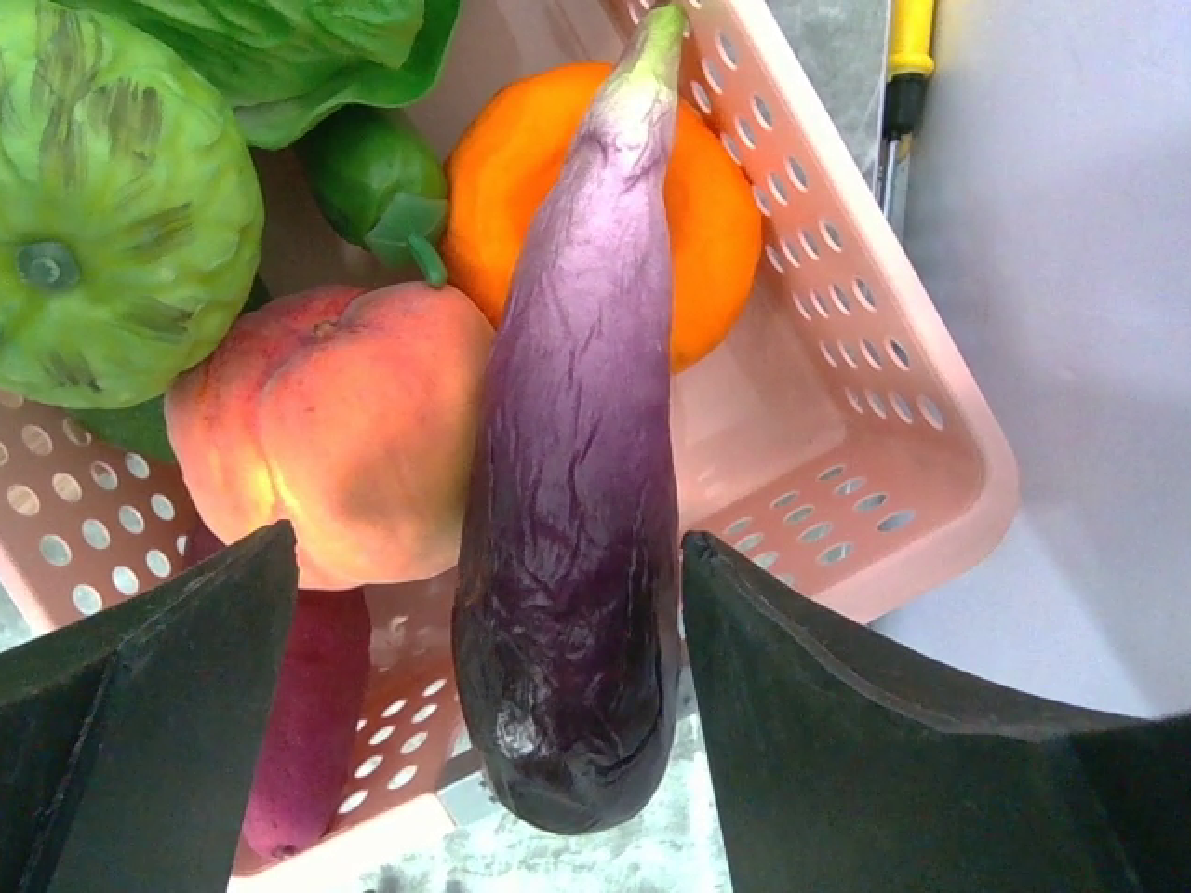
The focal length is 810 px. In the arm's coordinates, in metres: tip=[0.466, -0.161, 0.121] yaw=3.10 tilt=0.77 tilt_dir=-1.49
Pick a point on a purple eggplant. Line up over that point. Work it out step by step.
Purple eggplant: pixel (577, 466)
Spot straight below the gripper: (485, 542)
Gap right in the picture: about 0.017 m
Gap up in the picture: about 0.015 m
Picture right, in the arm's axes = (cos(yaw), sin(yaw)) = (cos(3.10), sin(3.10)) = (-0.999, 0.042)
Picture up, in the arm's axes = (-sin(yaw), cos(yaw)) = (-0.042, -0.999)
Move = gap right * picture right + gap up * picture up = 0.017 * (-0.999, 0.042) + 0.015 * (-0.042, -0.999) = (-0.018, -0.014) m
Target = tip + move = (0.466, -0.161) + (-0.018, -0.014) = (0.448, -0.175) m
Distance to move = sqrt((-0.018)^2 + (-0.014)^2) = 0.023 m
Lined up already (within 0.02 m)? 0.023 >= 0.02, so no
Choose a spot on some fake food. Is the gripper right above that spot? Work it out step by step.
Fake food: pixel (335, 428)
Spot straight below the gripper: (485, 542)
Gap right in the picture: about -0.032 m
Gap up in the picture: about 0.021 m
Picture right, in the arm's axes = (cos(yaw), sin(yaw)) = (cos(3.10), sin(3.10)) = (-0.999, 0.042)
Picture up, in the arm's axes = (-sin(yaw), cos(yaw)) = (-0.042, -0.999)
Move = gap right * picture right + gap up * picture up = -0.032 * (-0.999, 0.042) + 0.021 * (-0.042, -0.999) = (0.031, -0.022) m
Target = tip + move = (0.466, -0.161) + (0.031, -0.022) = (0.497, -0.183) m
Distance to move = sqrt(0.031^2 + (-0.022)^2) = 0.038 m
Lined up (within 0.02 m)? 0.038 >= 0.02, so no
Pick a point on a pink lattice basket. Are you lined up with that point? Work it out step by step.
Pink lattice basket: pixel (903, 356)
Spot straight below the gripper: (485, 542)
Gap right in the picture: about 0.086 m
Gap up in the picture: about 0.035 m
Picture right, in the arm's axes = (cos(yaw), sin(yaw)) = (cos(3.10), sin(3.10)) = (-0.999, 0.042)
Picture up, in the arm's axes = (-sin(yaw), cos(yaw)) = (-0.042, -0.999)
Move = gap right * picture right + gap up * picture up = 0.086 * (-0.999, 0.042) + 0.035 * (-0.042, -0.999) = (-0.087, -0.031) m
Target = tip + move = (0.466, -0.161) + (-0.087, -0.031) = (0.379, -0.192) m
Distance to move = sqrt((-0.087)^2 + (-0.031)^2) = 0.092 m
Lined up (within 0.02 m)? 0.092 >= 0.02, so no
